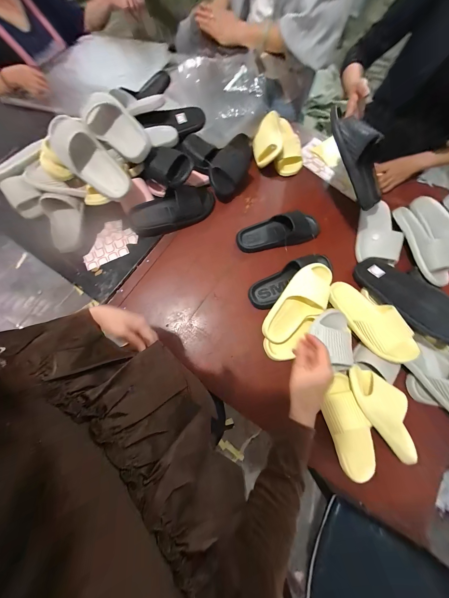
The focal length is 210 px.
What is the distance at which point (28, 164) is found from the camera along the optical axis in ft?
2.25

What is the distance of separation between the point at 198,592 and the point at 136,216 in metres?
0.77

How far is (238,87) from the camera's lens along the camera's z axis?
0.75 metres

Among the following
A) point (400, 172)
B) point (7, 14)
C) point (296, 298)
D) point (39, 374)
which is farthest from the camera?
point (7, 14)

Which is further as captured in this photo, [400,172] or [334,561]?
[334,561]

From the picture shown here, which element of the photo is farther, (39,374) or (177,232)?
(177,232)

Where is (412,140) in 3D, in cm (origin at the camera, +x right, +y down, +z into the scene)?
(69.5, -59.3, 75.9)

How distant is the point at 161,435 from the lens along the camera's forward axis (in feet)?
0.75

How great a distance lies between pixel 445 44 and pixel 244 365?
107.6 centimetres

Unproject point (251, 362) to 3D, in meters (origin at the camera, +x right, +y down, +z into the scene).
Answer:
(0.076, 0.179, 0.620)

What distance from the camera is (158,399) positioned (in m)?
0.25

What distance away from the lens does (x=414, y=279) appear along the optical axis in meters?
0.57

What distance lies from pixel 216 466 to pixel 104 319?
1.094 feet

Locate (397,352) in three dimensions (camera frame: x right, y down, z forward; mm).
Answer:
(423, 128, 526)

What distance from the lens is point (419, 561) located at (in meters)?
1.01

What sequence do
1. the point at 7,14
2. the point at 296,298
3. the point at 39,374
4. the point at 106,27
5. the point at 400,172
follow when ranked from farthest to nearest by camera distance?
the point at 106,27, the point at 7,14, the point at 400,172, the point at 296,298, the point at 39,374

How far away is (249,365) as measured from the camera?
2.022 ft

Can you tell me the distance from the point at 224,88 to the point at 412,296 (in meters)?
0.96

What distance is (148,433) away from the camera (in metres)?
0.22

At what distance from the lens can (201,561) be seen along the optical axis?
203 mm

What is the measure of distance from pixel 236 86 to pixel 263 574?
1254mm

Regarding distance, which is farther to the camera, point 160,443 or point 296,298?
point 296,298

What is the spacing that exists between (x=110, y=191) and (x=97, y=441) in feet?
2.12
